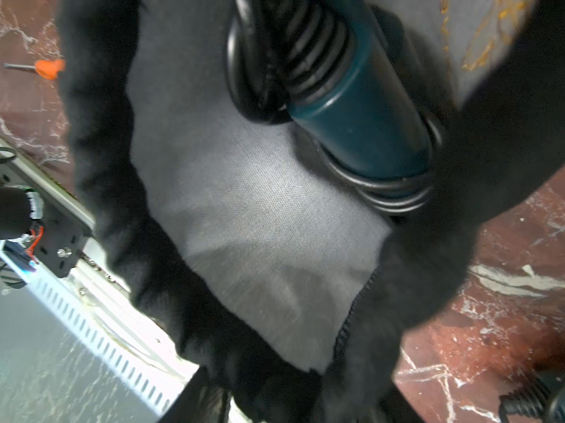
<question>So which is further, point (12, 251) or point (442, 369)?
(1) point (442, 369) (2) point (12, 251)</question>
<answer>(2)</answer>
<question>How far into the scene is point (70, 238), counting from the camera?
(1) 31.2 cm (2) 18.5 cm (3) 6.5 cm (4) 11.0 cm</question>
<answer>(1)</answer>
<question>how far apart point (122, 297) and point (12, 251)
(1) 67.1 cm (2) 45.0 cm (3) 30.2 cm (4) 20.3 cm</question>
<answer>(4)</answer>
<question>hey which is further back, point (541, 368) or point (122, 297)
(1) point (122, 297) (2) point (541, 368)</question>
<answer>(1)</answer>
